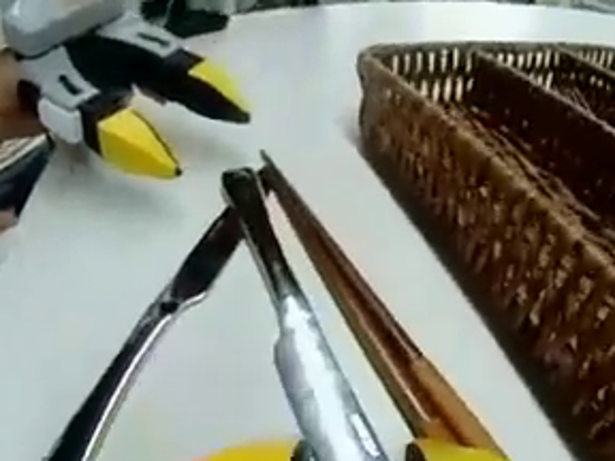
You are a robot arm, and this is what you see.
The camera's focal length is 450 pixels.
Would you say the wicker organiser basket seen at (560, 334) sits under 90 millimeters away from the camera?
no
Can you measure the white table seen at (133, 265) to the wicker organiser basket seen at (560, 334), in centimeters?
I'd say 17.5 centimeters.
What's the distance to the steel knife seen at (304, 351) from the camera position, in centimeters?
I'd say 15.1 centimeters.
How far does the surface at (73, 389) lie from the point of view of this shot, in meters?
About 0.143 meters from the camera.
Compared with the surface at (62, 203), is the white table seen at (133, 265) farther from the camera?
no
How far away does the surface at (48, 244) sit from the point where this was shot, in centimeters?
Looks like 21.7 centimeters.
